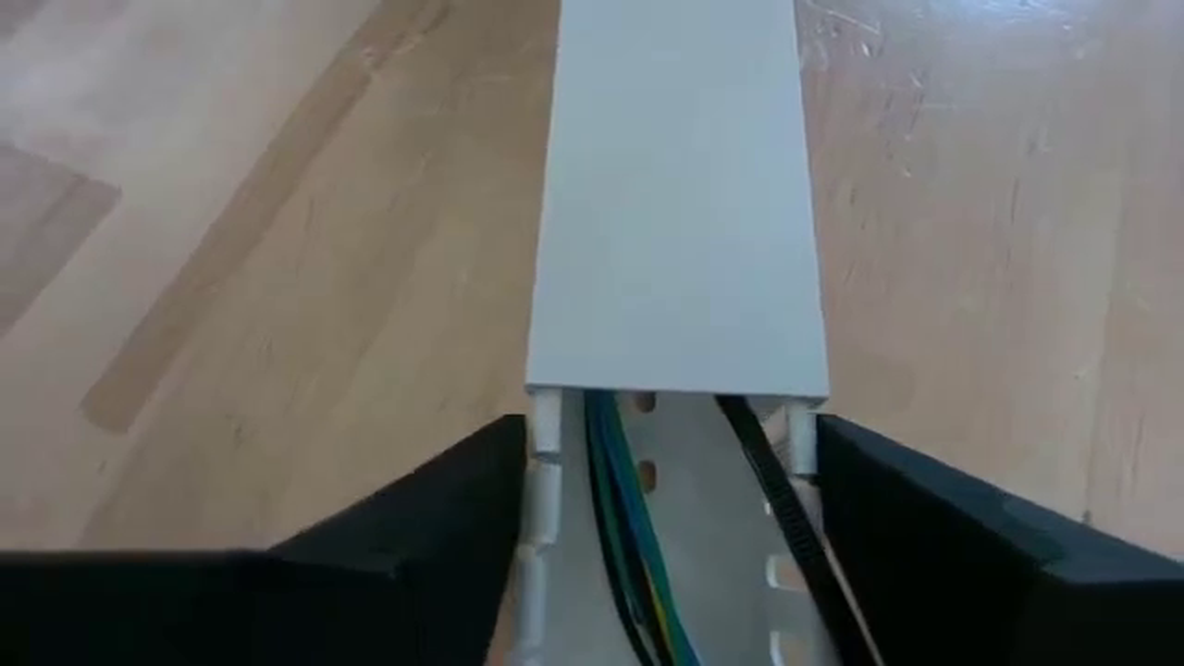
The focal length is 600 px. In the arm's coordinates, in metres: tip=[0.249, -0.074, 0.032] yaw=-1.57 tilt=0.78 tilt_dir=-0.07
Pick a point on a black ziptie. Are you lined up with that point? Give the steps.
Black ziptie: pixel (783, 505)
Going straight down, the gripper lands at: (652, 444)
Error right in the image: about 0.019 m
Error up in the image: about -0.013 m
Image right, in the arm's axes = (cos(yaw), sin(yaw)) = (cos(-1.57), sin(-1.57)) = (0.001, -1.000)
Image up, in the arm's axes = (-sin(yaw), cos(yaw)) = (1.000, 0.001)
Move = error right * image right + error up * image up = 0.019 * (0.001, -1.000) + (-0.013) * (1.000, 0.001) = (-0.013, -0.019) m
Target = tip + move = (0.249, -0.074) + (-0.013, -0.019) = (0.236, -0.093) m
Length of the move = sqrt((-0.013)^2 + (-0.019)^2) = 0.023 m
Lined up (within 0.02 m)? 0.023 >= 0.02, so no
